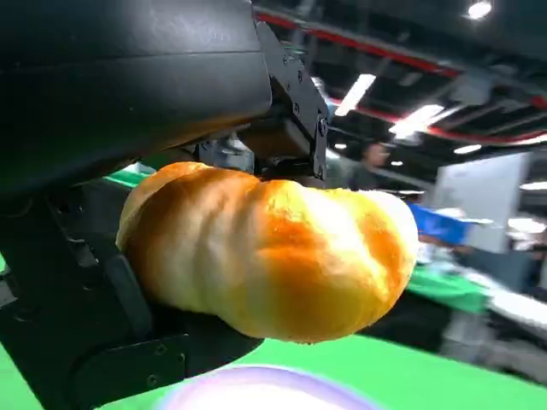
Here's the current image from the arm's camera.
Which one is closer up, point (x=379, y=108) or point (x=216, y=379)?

It looks like point (x=216, y=379) is nearer.

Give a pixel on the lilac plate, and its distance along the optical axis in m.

(x=257, y=389), 0.29m

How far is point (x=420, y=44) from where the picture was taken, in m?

I'd say 3.41m.

